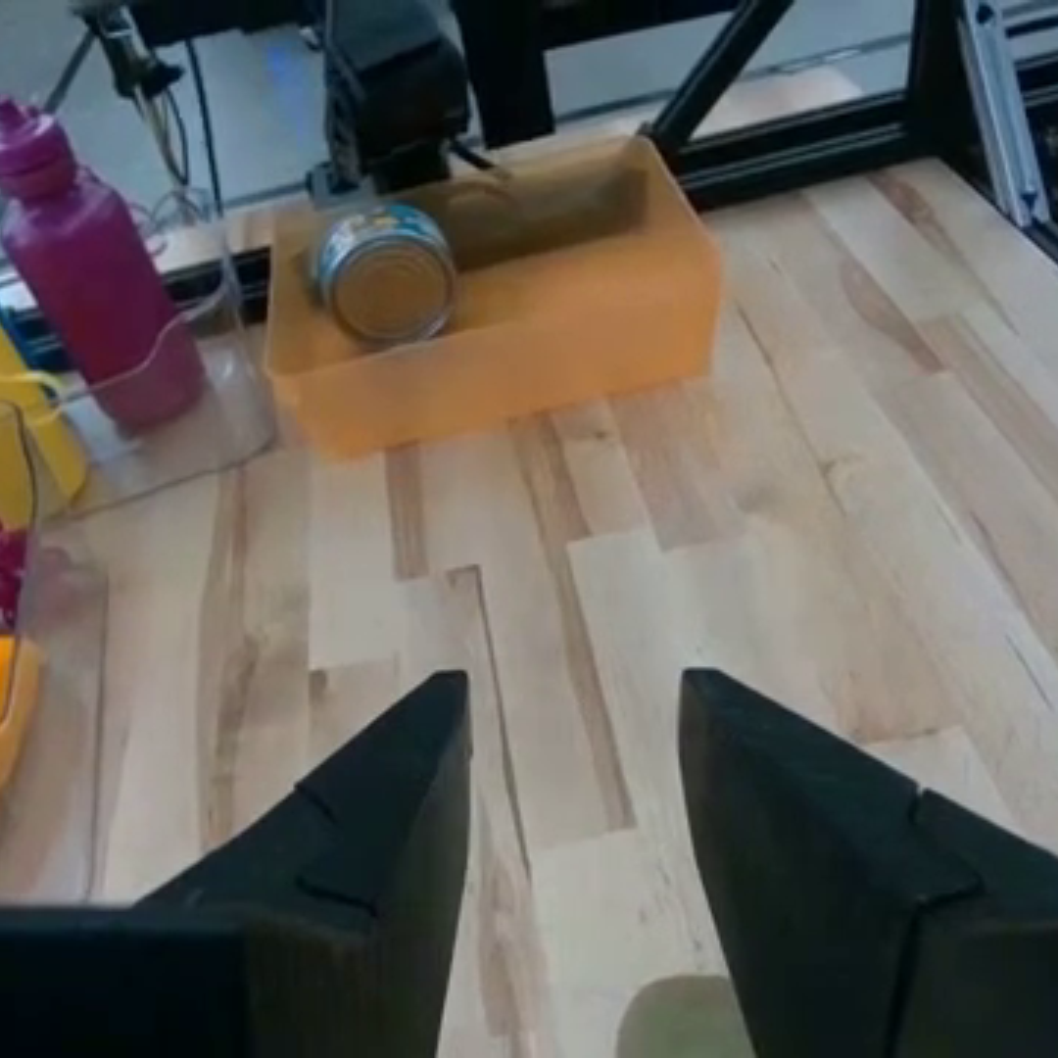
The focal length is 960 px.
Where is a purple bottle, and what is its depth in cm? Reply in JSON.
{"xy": [77, 251], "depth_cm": 52.7}
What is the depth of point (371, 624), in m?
0.461
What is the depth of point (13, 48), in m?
4.502
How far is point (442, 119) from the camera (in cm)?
60.5
